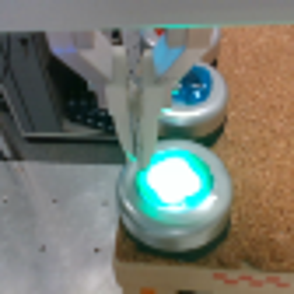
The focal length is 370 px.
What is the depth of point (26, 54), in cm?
152.6
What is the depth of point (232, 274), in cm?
22.0
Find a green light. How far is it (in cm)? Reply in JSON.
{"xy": [176, 176], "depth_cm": 21.2}
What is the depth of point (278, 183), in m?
0.251
